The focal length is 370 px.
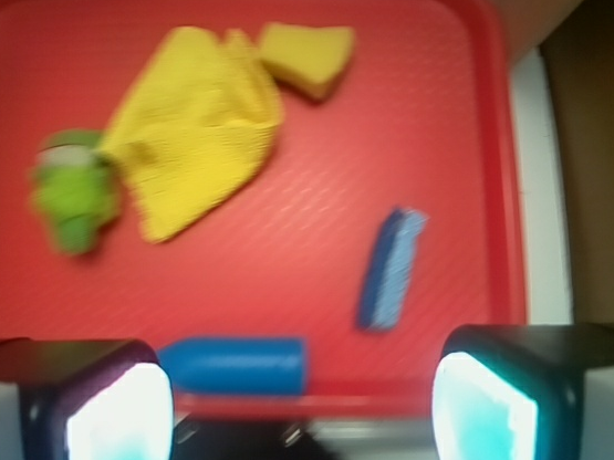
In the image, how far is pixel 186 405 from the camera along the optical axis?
0.20m

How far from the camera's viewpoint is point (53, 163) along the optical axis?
0.654ft

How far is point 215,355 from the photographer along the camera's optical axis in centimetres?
19.4

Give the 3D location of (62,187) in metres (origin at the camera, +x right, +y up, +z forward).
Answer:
(-0.141, 0.025, 0.198)

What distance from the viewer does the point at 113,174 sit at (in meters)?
0.22

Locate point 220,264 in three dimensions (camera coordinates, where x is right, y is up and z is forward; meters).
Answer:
(-0.054, -0.022, 0.228)

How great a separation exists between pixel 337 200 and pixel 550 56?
0.19 m

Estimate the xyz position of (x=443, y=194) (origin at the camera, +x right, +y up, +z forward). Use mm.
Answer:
(91, 24, 246)

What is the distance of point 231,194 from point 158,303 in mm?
83

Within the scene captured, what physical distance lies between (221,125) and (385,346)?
17.3cm

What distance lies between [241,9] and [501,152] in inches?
8.26

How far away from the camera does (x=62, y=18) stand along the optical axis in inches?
10.02

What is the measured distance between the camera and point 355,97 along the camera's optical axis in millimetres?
255

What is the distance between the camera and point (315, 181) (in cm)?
24.2

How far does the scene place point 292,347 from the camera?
19.7cm

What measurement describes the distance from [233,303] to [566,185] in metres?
0.24

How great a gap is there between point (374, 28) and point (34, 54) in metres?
0.26

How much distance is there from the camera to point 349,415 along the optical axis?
203mm
